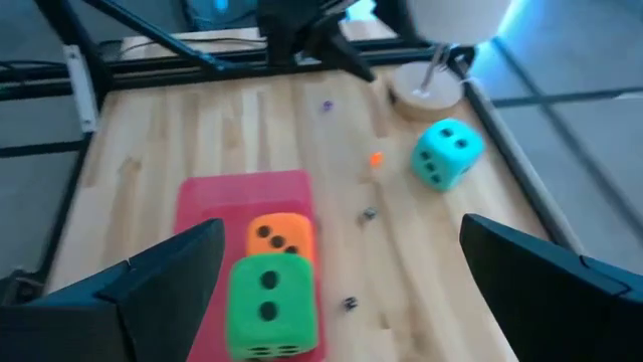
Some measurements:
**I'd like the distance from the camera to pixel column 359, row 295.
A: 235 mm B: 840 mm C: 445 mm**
C

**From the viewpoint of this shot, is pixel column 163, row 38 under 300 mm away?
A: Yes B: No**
B

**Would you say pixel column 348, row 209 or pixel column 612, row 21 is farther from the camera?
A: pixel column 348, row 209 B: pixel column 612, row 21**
B

